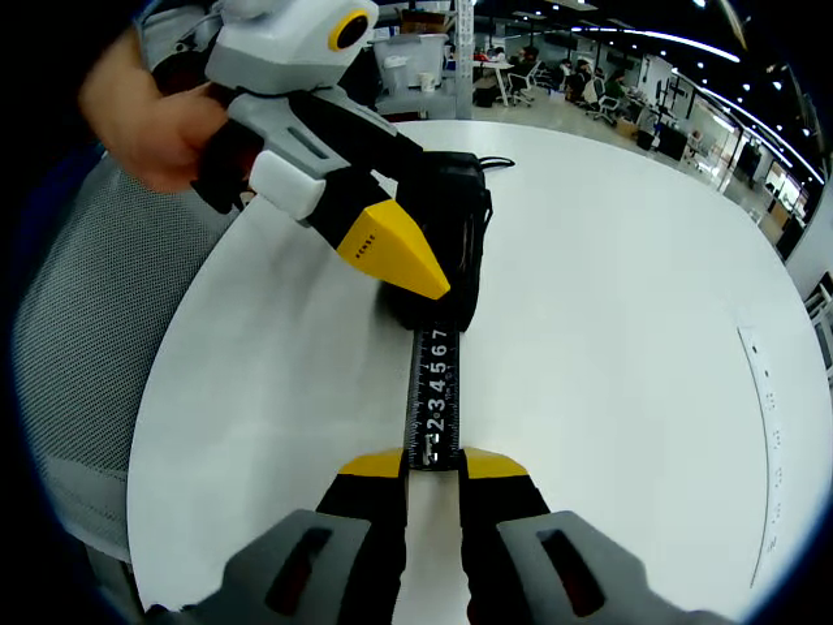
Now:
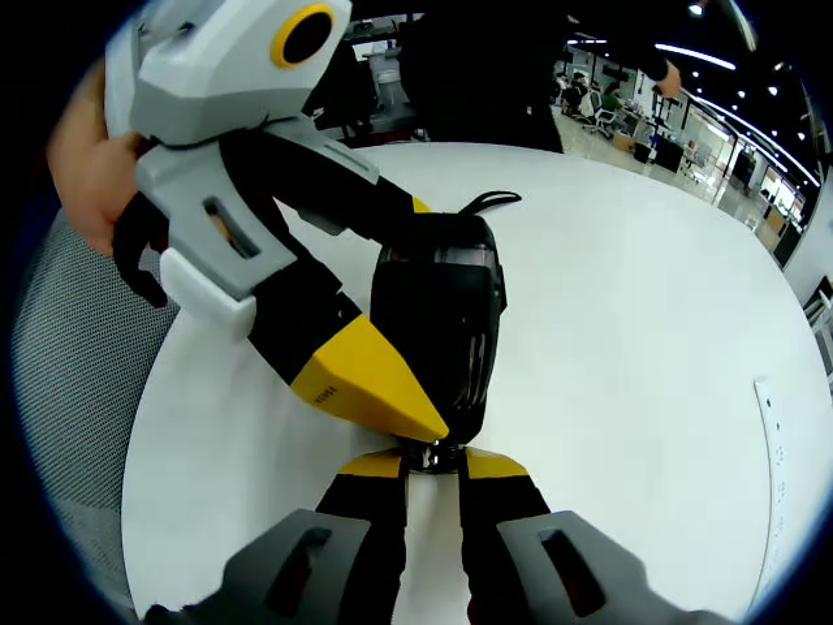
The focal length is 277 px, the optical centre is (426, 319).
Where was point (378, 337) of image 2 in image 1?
[402, 211]
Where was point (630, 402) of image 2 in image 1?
[614, 319]
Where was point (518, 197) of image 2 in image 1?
[513, 163]
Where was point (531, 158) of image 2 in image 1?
[531, 134]
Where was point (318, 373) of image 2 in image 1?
[364, 224]
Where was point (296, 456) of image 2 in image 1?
[320, 356]
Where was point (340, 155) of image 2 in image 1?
[368, 115]
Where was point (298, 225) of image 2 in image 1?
hidden
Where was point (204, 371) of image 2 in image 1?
[233, 302]
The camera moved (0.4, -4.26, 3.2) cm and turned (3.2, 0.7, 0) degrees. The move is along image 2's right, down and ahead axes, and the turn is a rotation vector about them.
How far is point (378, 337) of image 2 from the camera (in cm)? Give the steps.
Match in image 1: (402, 211)
Lens distortion: small
Without the rotation = (402, 211) rotated by (-3.2, -0.7, 0) degrees = (399, 228)
Parallax in y = 228 − 337 = -109 px
Pixels from centre = 228 − 319 = -91 px
Depth = (focal length × move down − pixels from centre × move ahead) / parallax = (277 × (-4.26) − (-91) × 3.2) / (-109) = (-1180.02 − (-291.2)) / (-109) = -888.82 / (-109) = 8.2 cm
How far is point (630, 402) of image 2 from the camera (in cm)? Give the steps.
Match in image 1: (614, 319)
Lens distortion: too large to triangulate
Depth by eye ≈ 13.0 cm
